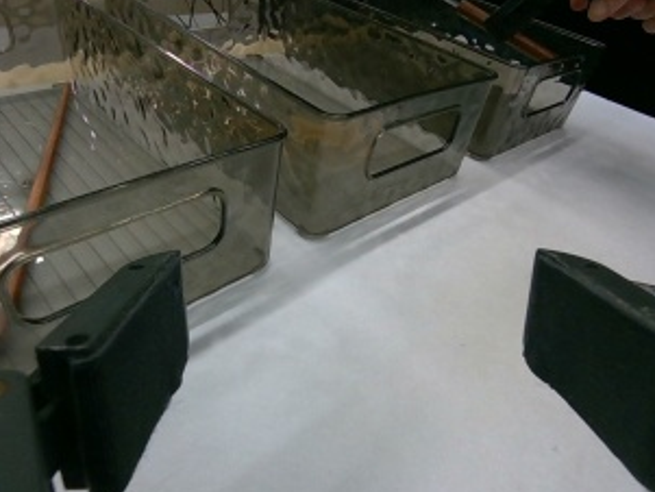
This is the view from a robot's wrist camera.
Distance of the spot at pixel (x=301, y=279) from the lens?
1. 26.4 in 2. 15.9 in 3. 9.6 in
3

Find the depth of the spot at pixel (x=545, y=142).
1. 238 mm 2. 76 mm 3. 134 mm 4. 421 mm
4

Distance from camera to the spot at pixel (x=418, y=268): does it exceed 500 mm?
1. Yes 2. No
2

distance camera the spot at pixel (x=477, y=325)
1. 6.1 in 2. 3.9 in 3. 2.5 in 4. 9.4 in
4

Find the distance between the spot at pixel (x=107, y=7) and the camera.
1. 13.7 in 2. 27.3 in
1

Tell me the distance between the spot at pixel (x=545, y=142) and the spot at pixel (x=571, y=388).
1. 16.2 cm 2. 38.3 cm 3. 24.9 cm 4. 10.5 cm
2

